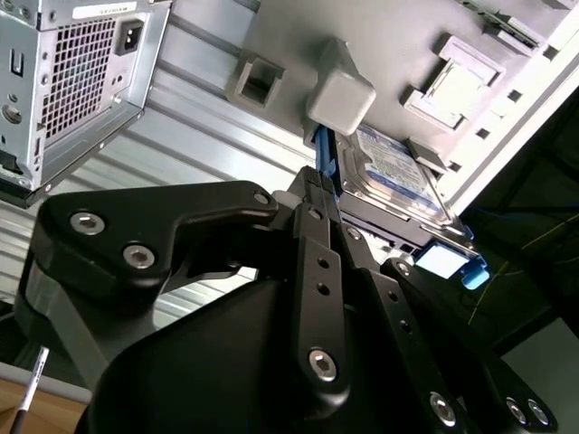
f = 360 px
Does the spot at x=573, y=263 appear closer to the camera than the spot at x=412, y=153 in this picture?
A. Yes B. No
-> B
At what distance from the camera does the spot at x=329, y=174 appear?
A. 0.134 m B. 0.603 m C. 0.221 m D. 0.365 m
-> C
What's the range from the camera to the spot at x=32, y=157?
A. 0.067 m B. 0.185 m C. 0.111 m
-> B
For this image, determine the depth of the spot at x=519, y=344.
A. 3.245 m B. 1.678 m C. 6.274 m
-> B
